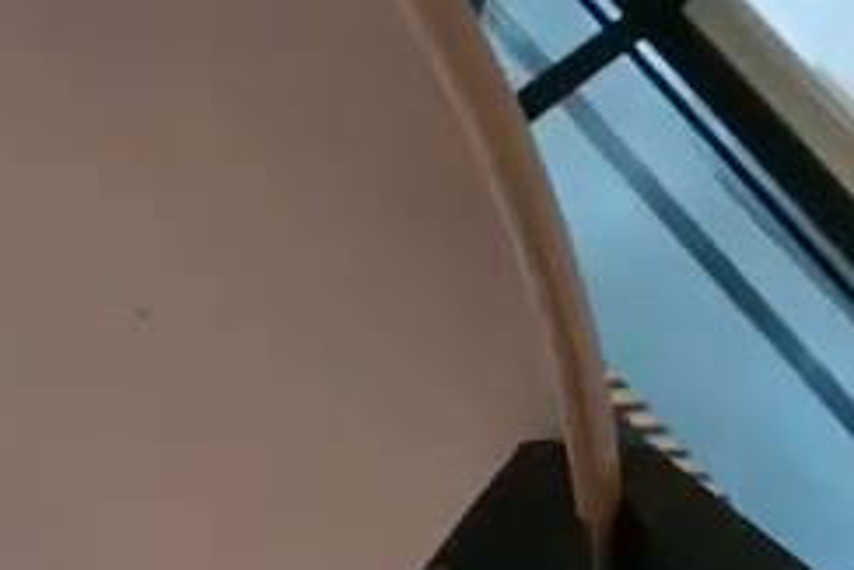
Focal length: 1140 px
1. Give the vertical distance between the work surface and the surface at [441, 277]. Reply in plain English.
Relative to the work surface, the height of the surface at [441, 277] is 22.2 cm.
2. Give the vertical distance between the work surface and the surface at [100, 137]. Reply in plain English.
Measured up from the work surface, the surface at [100, 137] is at 23.5 cm.
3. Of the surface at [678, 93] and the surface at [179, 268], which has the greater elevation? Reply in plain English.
The one that's higher is the surface at [179, 268].
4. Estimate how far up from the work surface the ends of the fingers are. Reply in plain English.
The fingertips are 22.1 cm off the work surface.
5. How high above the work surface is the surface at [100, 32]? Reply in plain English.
The surface at [100, 32] is 23.1 cm above the work surface.
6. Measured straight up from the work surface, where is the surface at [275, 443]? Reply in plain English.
Measured up from the work surface, the surface at [275, 443] is at 23.7 cm.
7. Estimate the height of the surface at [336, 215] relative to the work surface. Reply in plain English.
The surface at [336, 215] is 22.5 cm above the work surface.
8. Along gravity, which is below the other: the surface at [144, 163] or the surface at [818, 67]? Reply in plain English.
The one that's lower is the surface at [818, 67].
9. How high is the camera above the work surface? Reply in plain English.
The camera is 26.3 cm above the work surface.
